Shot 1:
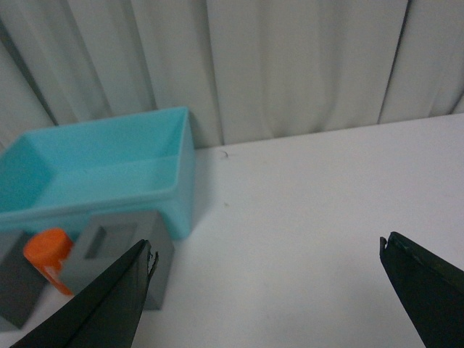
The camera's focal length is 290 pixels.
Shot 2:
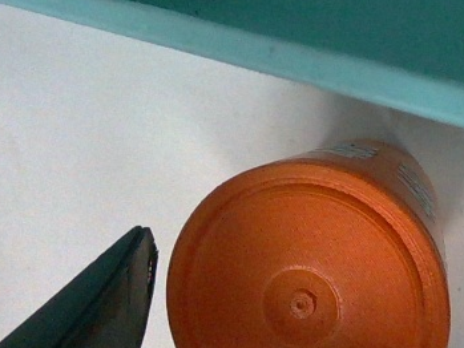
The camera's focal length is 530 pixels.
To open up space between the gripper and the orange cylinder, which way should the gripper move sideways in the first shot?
right

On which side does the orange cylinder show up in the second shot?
right

